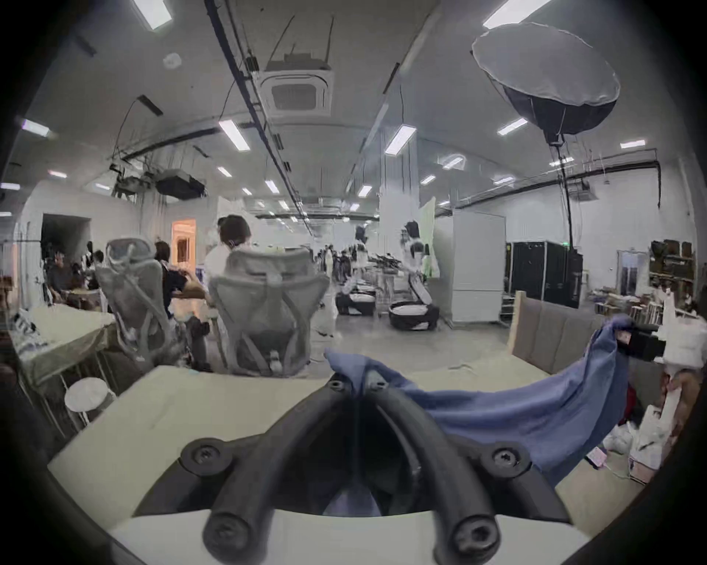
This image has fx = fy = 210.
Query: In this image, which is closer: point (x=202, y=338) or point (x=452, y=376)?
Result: point (x=452, y=376)
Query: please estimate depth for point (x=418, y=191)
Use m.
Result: 5.47
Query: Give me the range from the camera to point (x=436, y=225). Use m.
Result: 3.43
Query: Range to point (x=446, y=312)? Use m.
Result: 3.04
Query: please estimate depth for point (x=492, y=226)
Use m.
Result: 2.70
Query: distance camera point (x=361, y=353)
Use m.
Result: 2.15
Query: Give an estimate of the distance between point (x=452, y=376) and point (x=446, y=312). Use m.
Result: 2.40
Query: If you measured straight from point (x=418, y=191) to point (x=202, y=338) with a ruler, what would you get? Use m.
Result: 5.99
